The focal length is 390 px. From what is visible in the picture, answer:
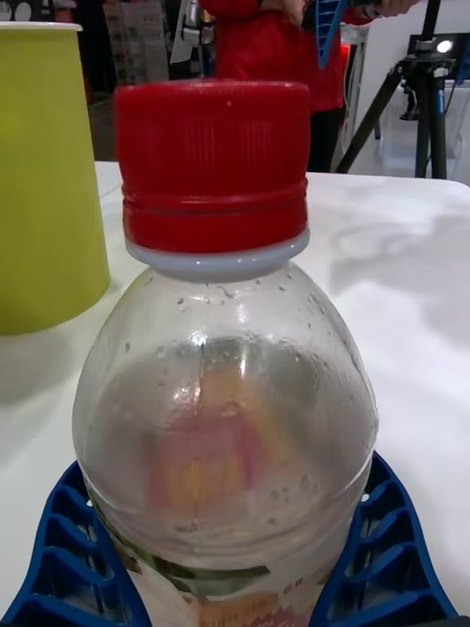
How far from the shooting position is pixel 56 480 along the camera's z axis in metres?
0.234

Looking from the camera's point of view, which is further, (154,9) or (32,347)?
(154,9)

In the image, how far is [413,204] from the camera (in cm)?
58.2

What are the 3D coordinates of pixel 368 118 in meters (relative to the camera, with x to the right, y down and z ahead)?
(0.409, -0.598, 1.158)

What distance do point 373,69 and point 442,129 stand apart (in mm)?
1365

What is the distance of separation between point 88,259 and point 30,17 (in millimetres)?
1034

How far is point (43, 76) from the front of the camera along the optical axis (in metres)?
0.264

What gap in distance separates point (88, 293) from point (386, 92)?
1.132m

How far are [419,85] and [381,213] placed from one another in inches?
28.73

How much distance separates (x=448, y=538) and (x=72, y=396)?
0.848 feet

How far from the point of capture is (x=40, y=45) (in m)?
0.253

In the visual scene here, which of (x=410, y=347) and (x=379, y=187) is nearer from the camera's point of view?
(x=410, y=347)

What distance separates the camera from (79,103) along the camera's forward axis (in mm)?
308

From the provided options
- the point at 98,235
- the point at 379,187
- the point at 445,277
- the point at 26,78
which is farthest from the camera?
the point at 379,187

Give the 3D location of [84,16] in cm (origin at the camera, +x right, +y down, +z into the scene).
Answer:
(-158.1, -317.7, 404.8)

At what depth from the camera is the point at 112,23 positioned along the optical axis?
4.102 metres

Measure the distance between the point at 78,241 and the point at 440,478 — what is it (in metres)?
0.331

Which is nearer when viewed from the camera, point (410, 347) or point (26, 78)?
point (26, 78)

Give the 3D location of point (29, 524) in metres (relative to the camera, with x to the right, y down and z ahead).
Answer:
(-0.114, 0.117, 0.214)

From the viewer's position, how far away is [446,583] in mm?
185

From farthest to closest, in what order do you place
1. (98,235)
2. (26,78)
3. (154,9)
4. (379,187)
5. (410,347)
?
1. (154,9)
2. (379,187)
3. (98,235)
4. (410,347)
5. (26,78)

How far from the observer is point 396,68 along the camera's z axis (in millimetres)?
1077

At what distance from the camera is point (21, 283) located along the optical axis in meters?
0.327
